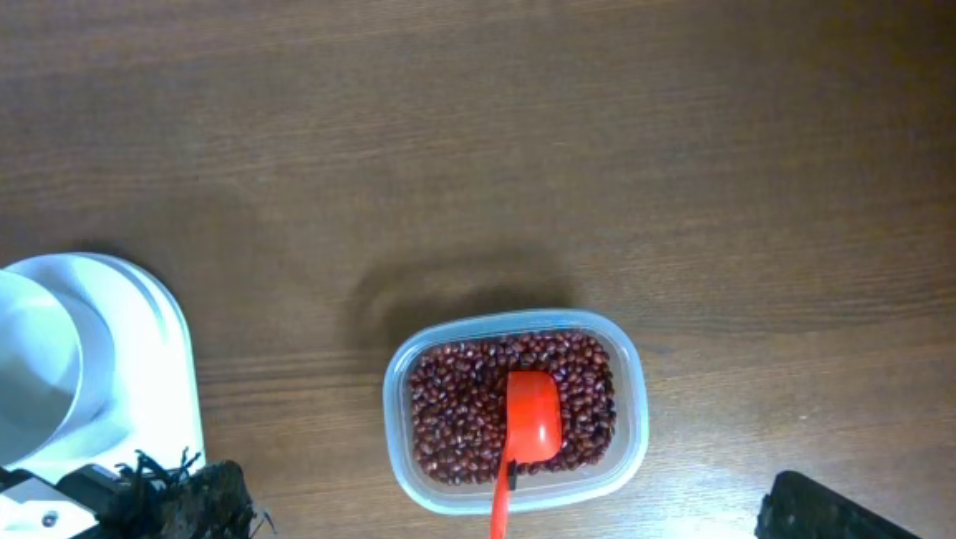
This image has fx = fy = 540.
**Question:** How far would the fingers have to move in a straight line to touch the container at pixel (638, 413)?
A. 25.5 centimetres B. 14.6 centimetres C. 4.8 centimetres D. 8.3 centimetres
**Answer:** A

**Question:** What depth does the camera see the beans at pixel (459, 407) at?
A. 35.4 centimetres B. 74.3 centimetres C. 51.3 centimetres
**Answer:** A

**Question:** Project the fingertip-to-scoop at pixel (531, 413) vector onto the approach axis: how long is it?
A. 60.8 centimetres B. 34.8 centimetres C. 19.9 centimetres D. 106.3 centimetres
**Answer:** C

